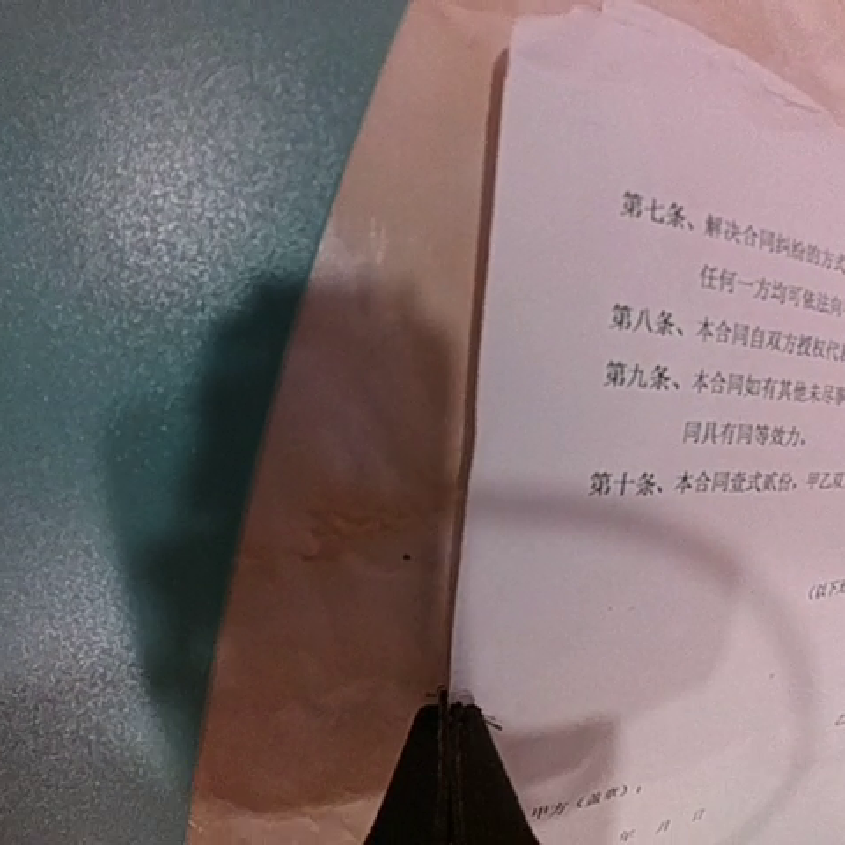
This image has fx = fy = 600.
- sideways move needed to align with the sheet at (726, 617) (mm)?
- 56 millimetres to the right
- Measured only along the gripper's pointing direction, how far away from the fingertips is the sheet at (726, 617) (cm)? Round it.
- 2 centimetres
